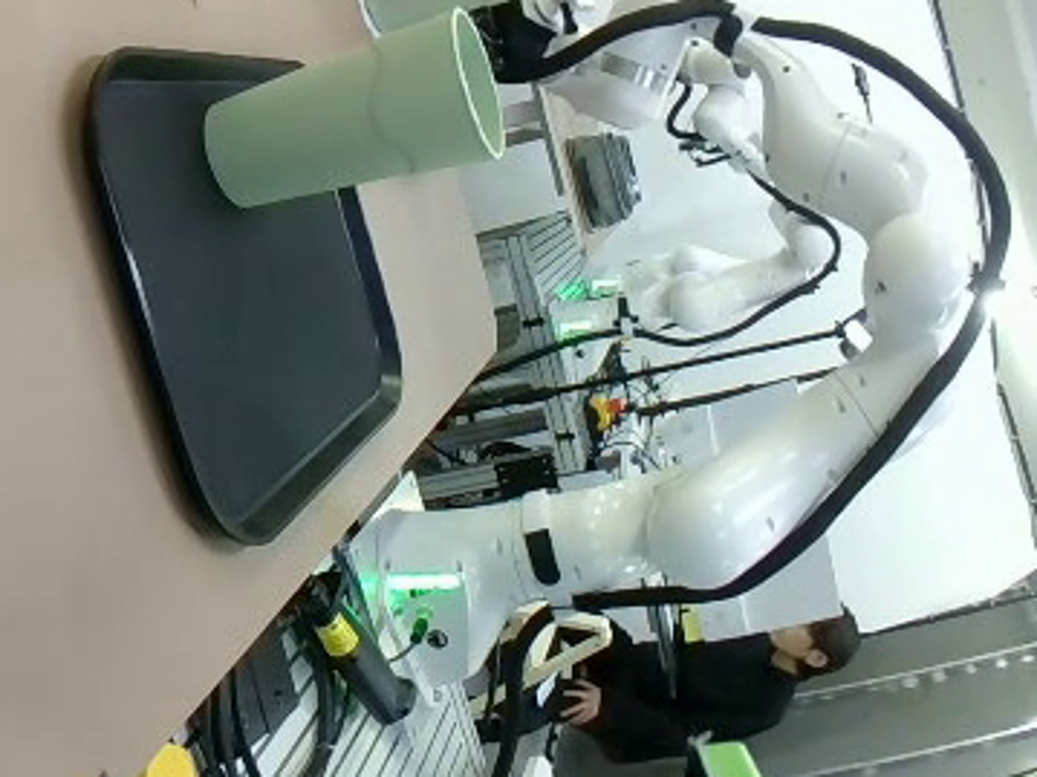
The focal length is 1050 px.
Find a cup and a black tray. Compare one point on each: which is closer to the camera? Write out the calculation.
Cup: pixel (405, 108), depth ~ 52.0 cm
Black tray: pixel (264, 319), depth ~ 61.9 cm
Depths: 52.0 < 61.9
Closer: cup
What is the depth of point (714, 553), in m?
0.927
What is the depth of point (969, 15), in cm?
339.4
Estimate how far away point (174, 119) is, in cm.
54.6
